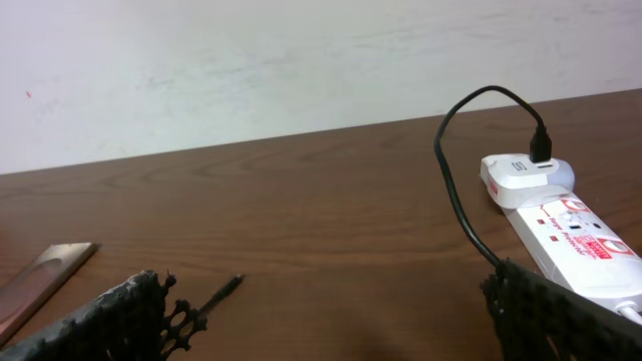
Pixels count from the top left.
### How far left or right should I steer the arm to line up with the white adapter at <524, 173>?
19.4 cm to the right

### distance camera the white adapter at <524, 173>
Approx. 30.6 cm

